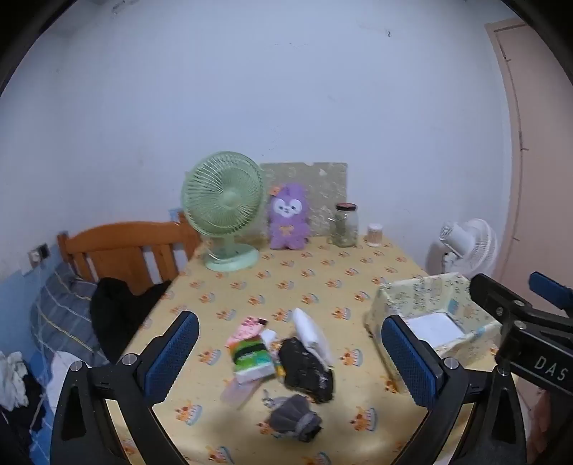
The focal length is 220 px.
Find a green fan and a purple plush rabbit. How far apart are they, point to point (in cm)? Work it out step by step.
Green fan: at (224, 189), depth ~ 49.4 cm
Purple plush rabbit: at (289, 230), depth ~ 71.2 cm
Offset in the image plane ~ 17.5 cm
Depth offset = 71.2 - 49.4 = 21.8 cm
Total distance = sqrt(offset in the image plane**2 + depth offset**2) = sqrt(17.5**2 + 21.8**2) = 28.0 cm
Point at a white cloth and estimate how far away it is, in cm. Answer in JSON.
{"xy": [311, 334], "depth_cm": 26.6}
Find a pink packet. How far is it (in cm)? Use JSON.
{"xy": [251, 327], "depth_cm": 38.5}
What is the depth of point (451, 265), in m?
0.745
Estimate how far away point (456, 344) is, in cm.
19.3
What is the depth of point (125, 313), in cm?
68.0
